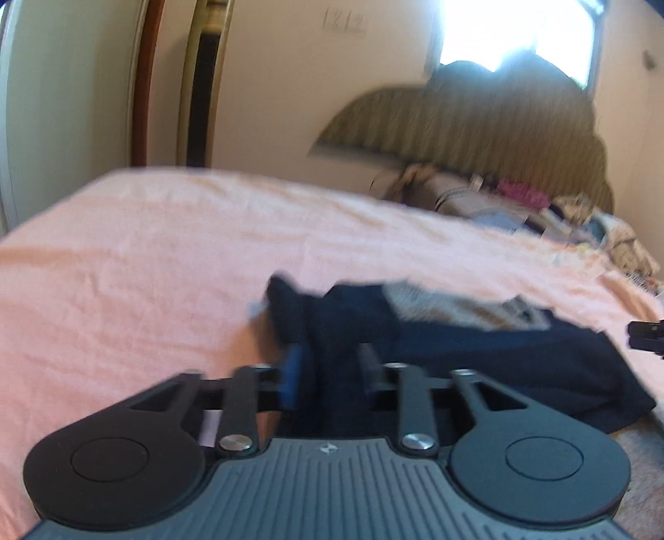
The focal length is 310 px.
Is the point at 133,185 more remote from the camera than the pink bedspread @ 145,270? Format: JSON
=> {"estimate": true}
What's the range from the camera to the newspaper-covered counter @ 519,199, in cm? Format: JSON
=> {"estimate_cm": null}
